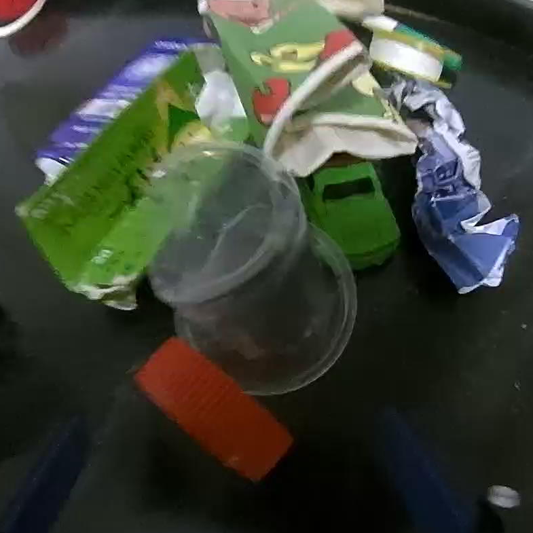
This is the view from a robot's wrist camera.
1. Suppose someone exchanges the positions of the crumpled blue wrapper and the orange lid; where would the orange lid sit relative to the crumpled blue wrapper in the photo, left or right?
right
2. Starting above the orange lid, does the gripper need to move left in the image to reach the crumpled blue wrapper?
no
